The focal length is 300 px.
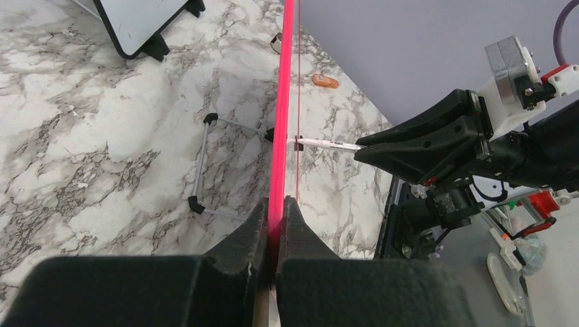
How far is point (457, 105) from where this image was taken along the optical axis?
28.3cm

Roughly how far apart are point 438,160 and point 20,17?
492 mm

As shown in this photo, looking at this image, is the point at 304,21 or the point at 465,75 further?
the point at 304,21

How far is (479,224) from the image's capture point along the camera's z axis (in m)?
0.881

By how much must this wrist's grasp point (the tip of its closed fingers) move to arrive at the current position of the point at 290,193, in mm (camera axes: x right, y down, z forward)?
(4, 24, 325)

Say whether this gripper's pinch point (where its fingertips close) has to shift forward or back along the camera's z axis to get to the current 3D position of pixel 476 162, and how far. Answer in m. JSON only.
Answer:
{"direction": "forward", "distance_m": 0.134}

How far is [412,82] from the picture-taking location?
0.772 metres

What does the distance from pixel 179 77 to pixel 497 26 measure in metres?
0.667

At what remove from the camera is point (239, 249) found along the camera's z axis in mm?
82

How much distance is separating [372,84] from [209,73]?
494 mm

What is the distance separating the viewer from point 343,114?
0.686 m

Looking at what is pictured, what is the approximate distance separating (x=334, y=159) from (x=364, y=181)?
87mm

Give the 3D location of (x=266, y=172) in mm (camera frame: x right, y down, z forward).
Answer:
(-40, 9, 462)

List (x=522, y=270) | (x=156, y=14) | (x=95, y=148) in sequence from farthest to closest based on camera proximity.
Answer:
(x=522, y=270) → (x=156, y=14) → (x=95, y=148)

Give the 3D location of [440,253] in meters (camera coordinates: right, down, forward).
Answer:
(0.336, 0.199, 0.669)

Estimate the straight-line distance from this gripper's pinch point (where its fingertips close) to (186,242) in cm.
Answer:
23.3

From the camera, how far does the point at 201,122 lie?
428 millimetres

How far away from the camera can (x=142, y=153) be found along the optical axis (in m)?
0.354

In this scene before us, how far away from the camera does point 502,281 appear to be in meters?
0.783

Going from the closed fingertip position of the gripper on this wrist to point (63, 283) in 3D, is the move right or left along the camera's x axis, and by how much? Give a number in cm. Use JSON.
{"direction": "left", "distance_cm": 1.8}

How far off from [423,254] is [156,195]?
0.532 metres

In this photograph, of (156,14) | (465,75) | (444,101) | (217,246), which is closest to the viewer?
(217,246)

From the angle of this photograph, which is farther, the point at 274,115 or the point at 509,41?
the point at 274,115

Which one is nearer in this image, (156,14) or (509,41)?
(509,41)

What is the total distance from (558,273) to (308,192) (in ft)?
2.870

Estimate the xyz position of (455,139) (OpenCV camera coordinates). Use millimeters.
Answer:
(151, -25, 271)

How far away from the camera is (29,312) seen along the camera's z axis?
0.030 m
